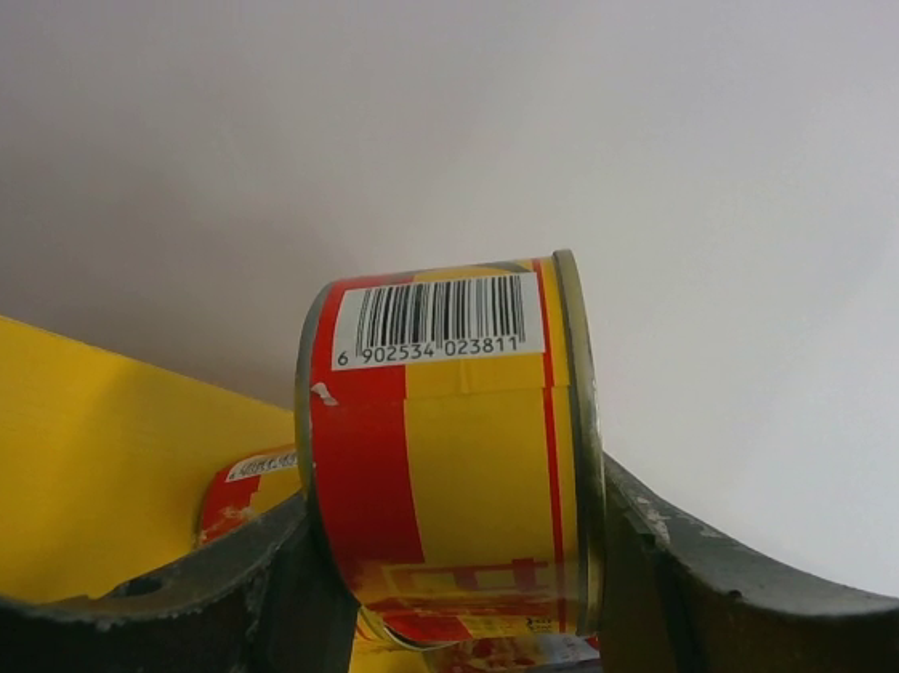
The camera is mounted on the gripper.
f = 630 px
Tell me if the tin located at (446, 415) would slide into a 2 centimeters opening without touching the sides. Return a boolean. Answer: False
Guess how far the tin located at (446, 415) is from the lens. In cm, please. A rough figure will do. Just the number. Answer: 10
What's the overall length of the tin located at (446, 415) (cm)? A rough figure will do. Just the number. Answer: 7
